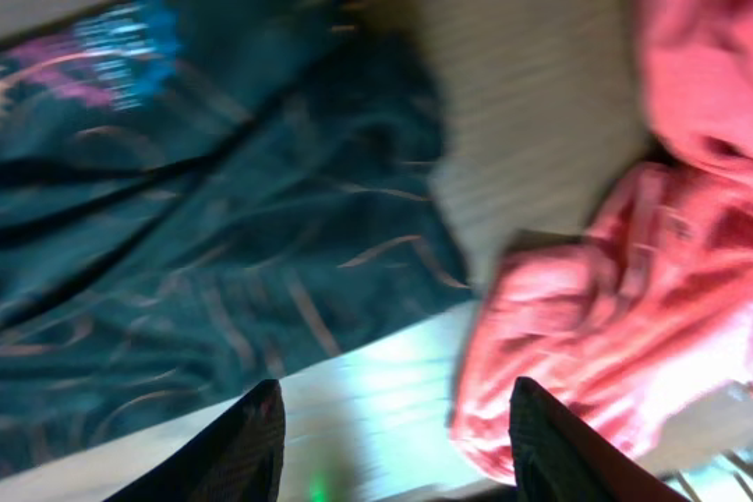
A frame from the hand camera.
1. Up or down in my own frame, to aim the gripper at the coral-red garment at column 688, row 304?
Down.
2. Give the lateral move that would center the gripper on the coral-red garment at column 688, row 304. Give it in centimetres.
14.1 centimetres right.
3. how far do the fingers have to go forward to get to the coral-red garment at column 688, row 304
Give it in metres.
0.115 metres.
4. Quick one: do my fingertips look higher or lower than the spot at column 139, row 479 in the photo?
Higher.
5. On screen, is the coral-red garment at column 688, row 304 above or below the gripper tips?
Above.
